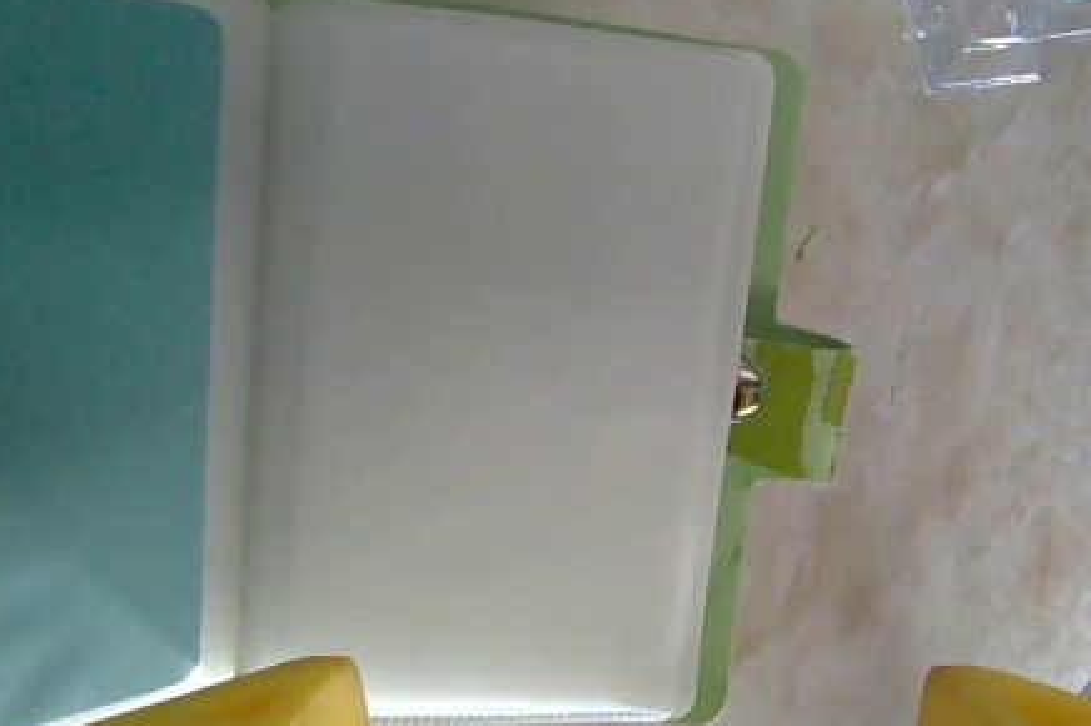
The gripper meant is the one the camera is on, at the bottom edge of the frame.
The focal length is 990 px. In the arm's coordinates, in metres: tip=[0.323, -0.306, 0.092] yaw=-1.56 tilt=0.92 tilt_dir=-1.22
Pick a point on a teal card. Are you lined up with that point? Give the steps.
Teal card: pixel (26, 321)
Where the gripper would land, going straight down: (288, 554)
Gap right in the picture ≈ -0.027 m
Gap up in the picture ≈ 0.034 m
Picture right, in the arm's axes = (cos(yaw), sin(yaw)) = (cos(-1.56), sin(-1.56)) = (0.011, -1.000)
Picture up, in the arm's axes = (-sin(yaw), cos(yaw)) = (1.000, 0.011)
Move = gap right · picture right + gap up · picture up = -0.027 · (0.011, -1.000) + 0.034 · (1.000, 0.011) = (0.034, 0.027) m
New position = tip + move = (0.323, -0.306) + (0.034, 0.027) = (0.357, -0.279) m
Distance to move = √(0.034² + 0.027²) = 0.043 m
Lined up (within 0.02 m)? 0.043 ≥ 0.02, so no
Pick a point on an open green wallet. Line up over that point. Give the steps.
Open green wallet: pixel (501, 346)
Where the gripper would land, going straight down: (288, 554)
Gap right in the picture ≈ 0.024 m
Gap up in the picture ≈ 0.027 m
Picture right, in the arm's axes = (cos(yaw), sin(yaw)) = (cos(-1.56), sin(-1.56)) = (0.011, -1.000)
Picture up, in the arm's axes = (-sin(yaw), cos(yaw)) = (1.000, 0.011)
Move = gap right · picture right + gap up · picture up = 0.024 · (0.011, -1.000) + 0.027 · (1.000, 0.011) = (0.027, -0.024) m
New position = tip + move = (0.323, -0.306) + (0.027, -0.024) = (0.350, -0.330) m
Distance to move = √(0.027² + (-0.024)²) = 0.036 m
Lined up to begin with (within 0.02 m)? 0.036 ≥ 0.02, so no
